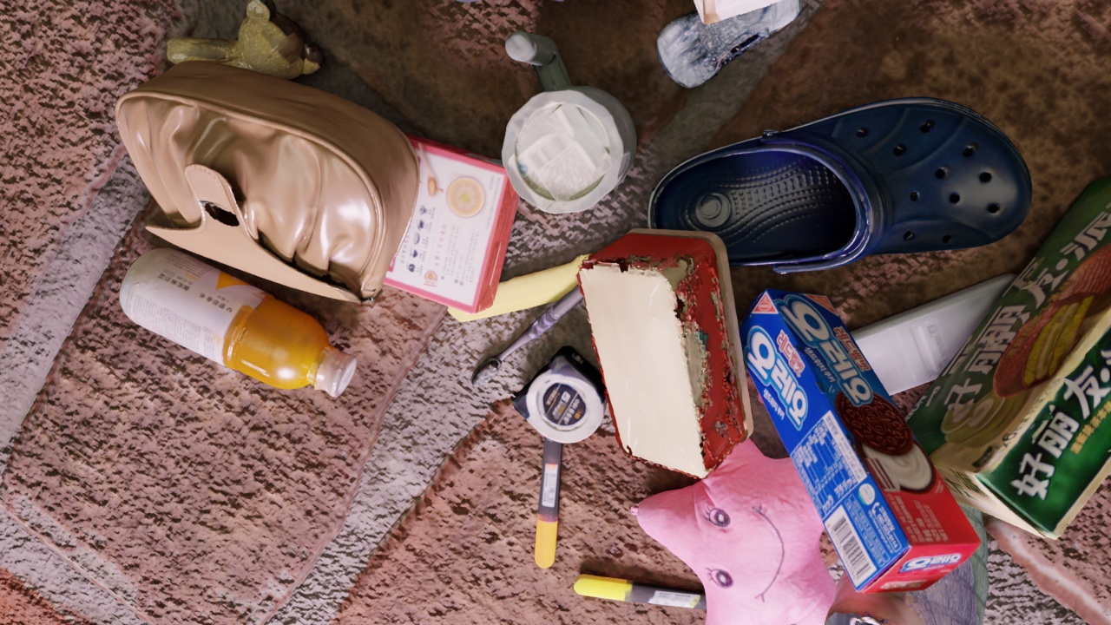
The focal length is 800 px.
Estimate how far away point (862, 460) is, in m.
0.490
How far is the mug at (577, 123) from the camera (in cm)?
54.6
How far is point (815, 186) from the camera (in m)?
0.490
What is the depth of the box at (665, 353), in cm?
56.0
